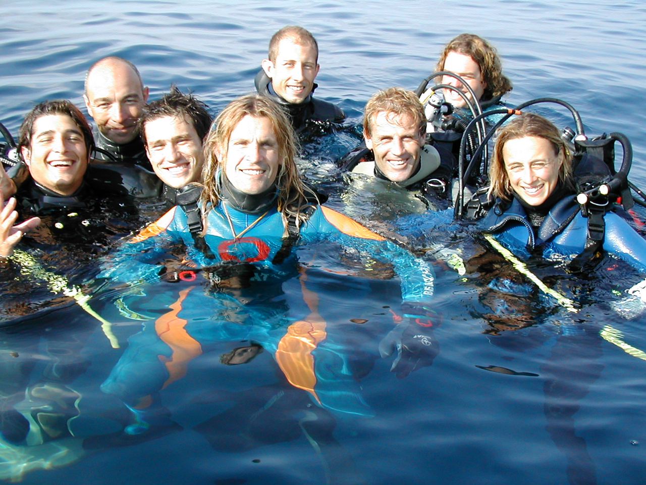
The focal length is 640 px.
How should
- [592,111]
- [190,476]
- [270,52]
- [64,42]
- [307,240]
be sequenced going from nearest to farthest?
[190,476] → [307,240] → [270,52] → [592,111] → [64,42]

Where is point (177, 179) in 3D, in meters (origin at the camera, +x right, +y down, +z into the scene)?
(-0.99, -0.43, 4.39)

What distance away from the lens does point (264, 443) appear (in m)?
2.57

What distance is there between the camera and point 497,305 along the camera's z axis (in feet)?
12.0

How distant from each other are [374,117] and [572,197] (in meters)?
1.58

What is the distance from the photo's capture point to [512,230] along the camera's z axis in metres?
4.37

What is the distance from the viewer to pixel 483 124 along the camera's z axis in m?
5.23

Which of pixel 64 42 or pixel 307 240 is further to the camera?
pixel 64 42

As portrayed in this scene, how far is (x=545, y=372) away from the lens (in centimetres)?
306

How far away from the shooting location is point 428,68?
35.1 feet

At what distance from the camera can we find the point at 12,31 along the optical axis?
456 inches

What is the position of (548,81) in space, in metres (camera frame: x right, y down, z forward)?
(3.52, -2.51, 10.02)

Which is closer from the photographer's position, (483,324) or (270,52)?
(483,324)

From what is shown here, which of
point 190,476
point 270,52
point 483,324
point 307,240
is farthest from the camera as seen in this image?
point 270,52

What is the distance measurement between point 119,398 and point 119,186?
92.4 inches

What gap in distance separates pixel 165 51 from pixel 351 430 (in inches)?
377

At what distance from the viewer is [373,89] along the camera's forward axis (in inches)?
375

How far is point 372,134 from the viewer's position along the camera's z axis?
5.00m

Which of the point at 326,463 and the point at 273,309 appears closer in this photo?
the point at 326,463

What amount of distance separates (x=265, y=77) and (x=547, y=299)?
408 centimetres

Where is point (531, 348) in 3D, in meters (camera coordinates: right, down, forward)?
(1.06, 0.54, 3.25)

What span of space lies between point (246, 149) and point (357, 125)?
3.68 metres

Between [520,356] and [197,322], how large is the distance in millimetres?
1670
